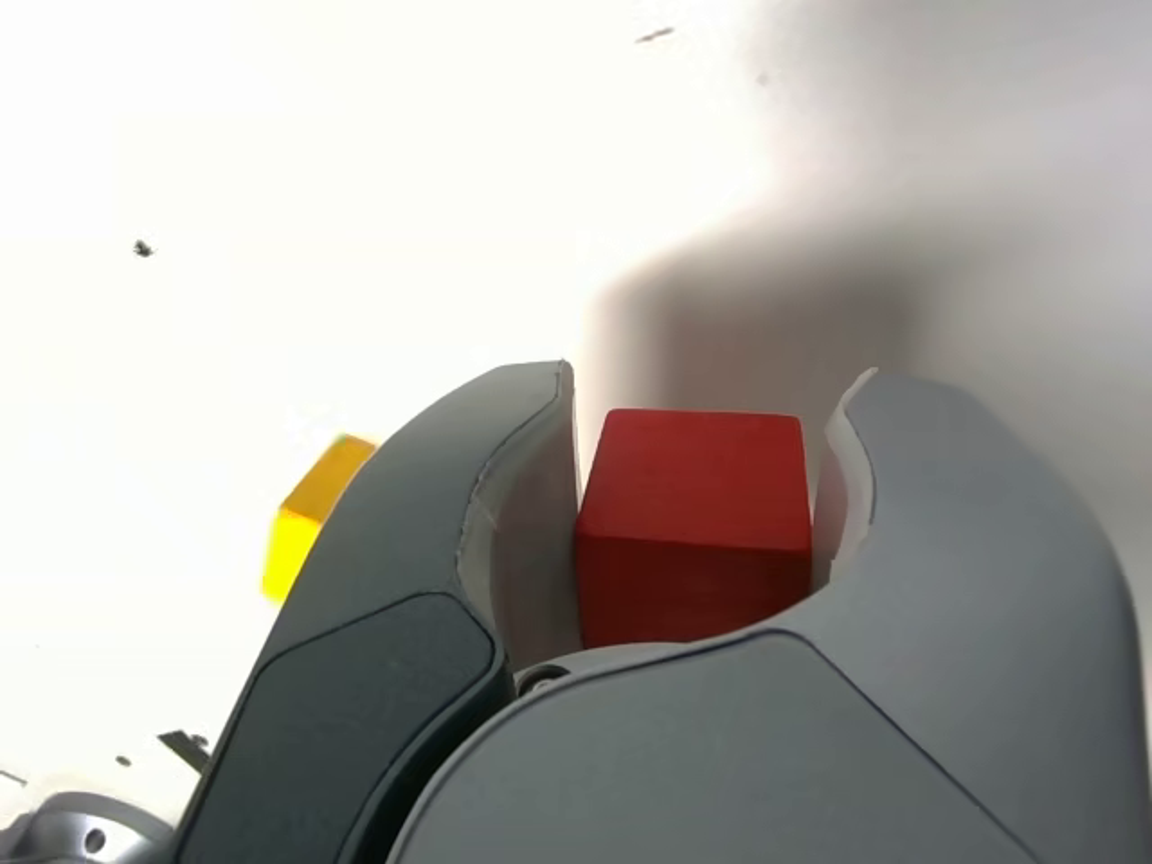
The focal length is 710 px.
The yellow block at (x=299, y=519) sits 19.6 centimetres from the camera.
